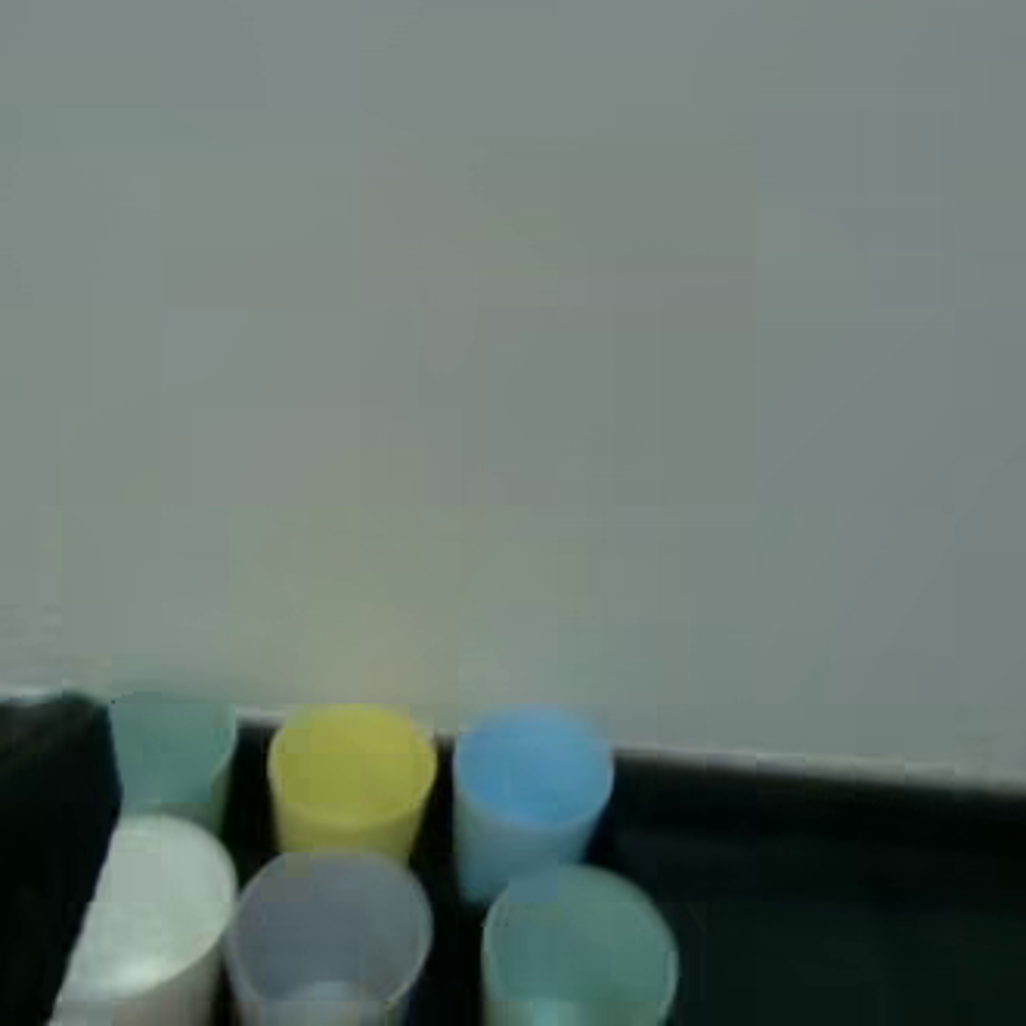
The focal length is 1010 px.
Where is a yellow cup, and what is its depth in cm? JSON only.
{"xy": [354, 764], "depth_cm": 49.5}
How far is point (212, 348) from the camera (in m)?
0.44
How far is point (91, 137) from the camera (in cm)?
40.1
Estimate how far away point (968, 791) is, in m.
0.58
